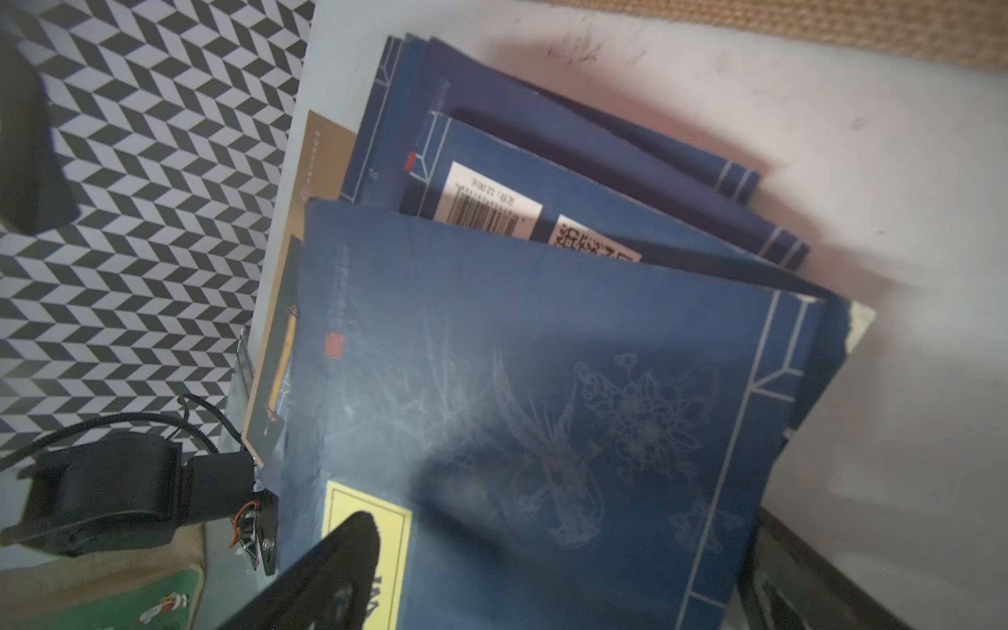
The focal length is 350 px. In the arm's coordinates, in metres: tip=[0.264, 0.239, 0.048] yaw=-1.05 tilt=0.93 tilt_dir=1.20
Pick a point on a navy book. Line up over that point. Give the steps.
Navy book: at (457, 86)
Going straight down, the gripper lands at: (521, 524)
Gap right in the image ≈ -0.015 m
Gap up in the image ≈ 0.126 m
Image right, in the arm's axes = (cos(yaw), sin(yaw)) = (cos(-1.05), sin(-1.05)) = (0.498, -0.867)
Image up, in the arm's axes = (-sin(yaw), cos(yaw)) = (0.867, 0.498)
Move = gap right * image right + gap up * image up = -0.015 * (0.498, -0.867) + 0.126 * (0.867, 0.498) = (0.102, 0.076) m
Goal = tip + move = (0.264, 0.239) + (0.102, 0.076) = (0.366, 0.315) m
Length of the move = sqrt(0.102^2 + 0.076^2) = 0.127 m
Lined up before the move (within 0.02 m)? 0.127 >= 0.02, so no
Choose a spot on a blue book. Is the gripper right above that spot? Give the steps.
Blue book: at (502, 355)
Going straight down, the gripper lands at: (521, 524)
Gap right in the image ≈ 0.008 m (measured in the arm's xy plane; from this camera angle, the point appears left of the landing spot)
Gap up in the image ≈ 0.039 m
Image right, in the arm's axes = (cos(yaw), sin(yaw)) = (cos(-1.05), sin(-1.05)) = (0.498, -0.867)
Image up, in the arm's axes = (-sin(yaw), cos(yaw)) = (0.867, 0.498)
Move = gap right * image right + gap up * image up = 0.008 * (0.498, -0.867) + 0.039 * (0.867, 0.498) = (0.038, 0.012) m
Goal = tip + move = (0.264, 0.239) + (0.038, 0.012) = (0.302, 0.251) m
Length of the move = sqrt(0.038^2 + 0.012^2) = 0.040 m
Lined up (within 0.02 m)? 0.040 >= 0.02, so no
